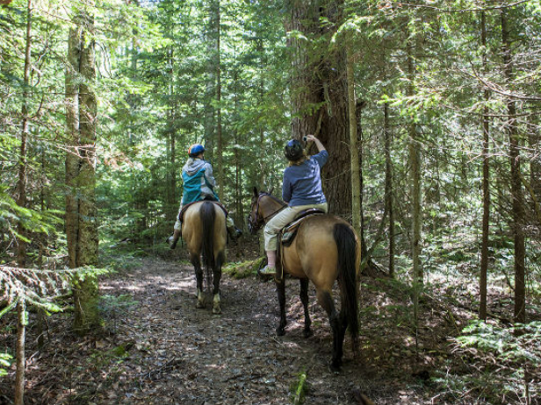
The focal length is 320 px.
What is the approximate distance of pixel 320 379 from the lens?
4331 millimetres

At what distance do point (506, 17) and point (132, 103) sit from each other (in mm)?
18004

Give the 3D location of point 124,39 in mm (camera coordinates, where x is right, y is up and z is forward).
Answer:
(-2423, 2720, 5360)

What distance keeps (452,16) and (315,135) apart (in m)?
3.31

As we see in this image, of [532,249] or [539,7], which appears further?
[532,249]

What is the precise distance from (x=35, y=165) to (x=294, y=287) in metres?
6.06

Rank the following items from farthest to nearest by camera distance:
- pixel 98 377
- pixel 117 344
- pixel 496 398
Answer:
pixel 117 344
pixel 98 377
pixel 496 398

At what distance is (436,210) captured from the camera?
697cm

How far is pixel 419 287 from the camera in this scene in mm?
4325

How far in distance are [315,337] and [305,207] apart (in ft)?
7.74

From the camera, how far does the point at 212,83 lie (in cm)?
1556

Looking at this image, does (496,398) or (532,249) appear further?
(532,249)

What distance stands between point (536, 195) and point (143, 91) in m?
7.21

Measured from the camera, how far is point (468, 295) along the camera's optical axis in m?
7.52

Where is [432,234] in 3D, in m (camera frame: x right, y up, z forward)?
(3.93, -0.78, 7.61)

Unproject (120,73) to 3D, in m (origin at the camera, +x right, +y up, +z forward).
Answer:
(-8.57, 7.43, 18.52)

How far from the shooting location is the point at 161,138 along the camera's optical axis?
17951 mm

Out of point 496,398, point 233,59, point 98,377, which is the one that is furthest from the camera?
point 233,59

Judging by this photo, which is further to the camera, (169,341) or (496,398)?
(169,341)

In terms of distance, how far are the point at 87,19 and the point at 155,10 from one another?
3065mm

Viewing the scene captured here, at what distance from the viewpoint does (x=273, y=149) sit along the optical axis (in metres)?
15.7

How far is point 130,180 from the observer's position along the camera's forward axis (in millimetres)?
16147

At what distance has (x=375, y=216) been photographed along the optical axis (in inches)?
321
